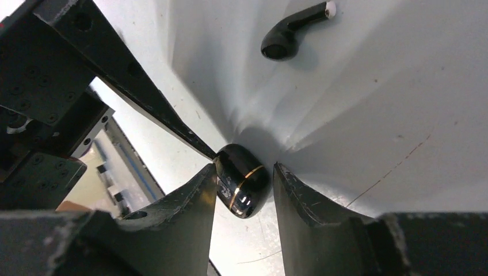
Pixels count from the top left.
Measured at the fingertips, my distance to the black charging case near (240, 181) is 0.9 cm.
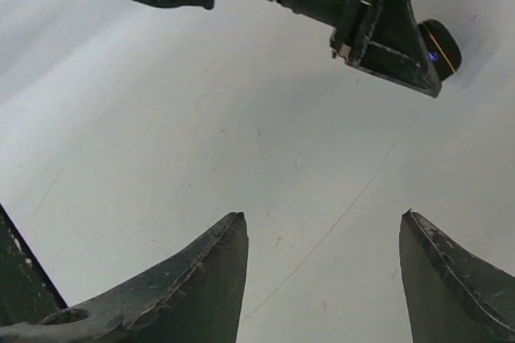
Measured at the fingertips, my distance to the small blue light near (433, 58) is 30.8 cm.
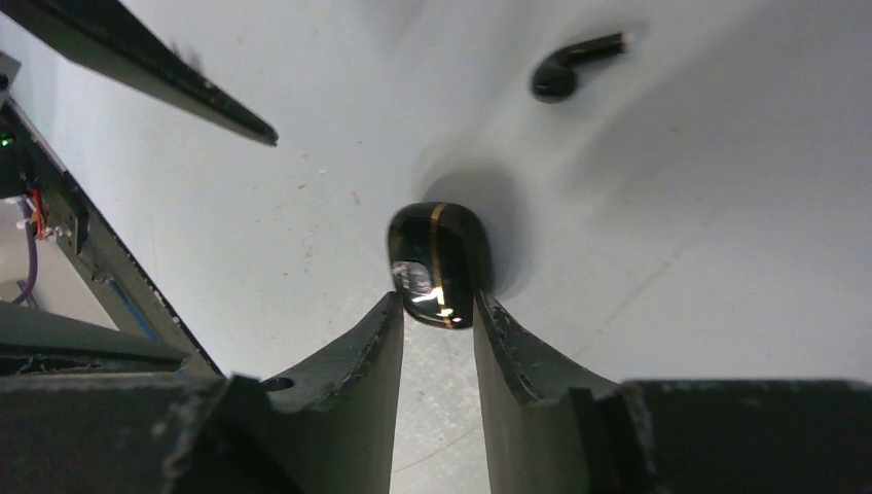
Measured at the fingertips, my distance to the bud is 8.0 cm.
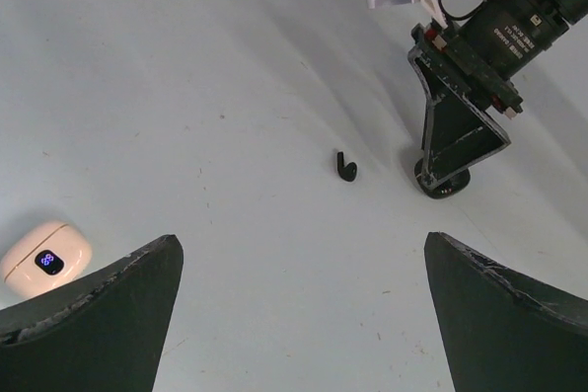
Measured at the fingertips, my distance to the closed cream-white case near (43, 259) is 22.4 cm.
